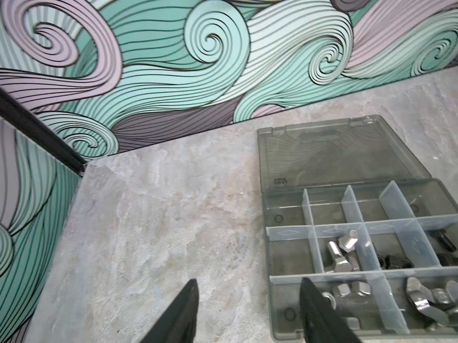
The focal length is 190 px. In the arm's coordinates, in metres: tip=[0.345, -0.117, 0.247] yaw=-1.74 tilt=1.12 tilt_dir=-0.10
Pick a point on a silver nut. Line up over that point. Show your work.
Silver nut: at (341, 291)
Where the gripper would land: (267, 318)
Gap right in the picture ~ 0.106 m
Gap up in the picture ~ 0.026 m
Picture right, in the arm's axes = (cos(yaw), sin(yaw)) = (cos(-1.74), sin(-1.74)) = (-0.168, -0.986)
Picture up, in the arm's axes = (-sin(yaw), cos(yaw)) = (0.986, -0.168)
Move = gap right * picture right + gap up * picture up = 0.106 * (-0.168, -0.986) + 0.026 * (0.986, -0.168) = (0.008, -0.109) m
New position = tip + move = (0.345, -0.117) + (0.008, -0.109) = (0.353, -0.226) m
Distance to move = sqrt(0.008**2 + (-0.109)**2) = 0.109 m
Already lined up (within 0.02 m)? 0.109 >= 0.02, so no
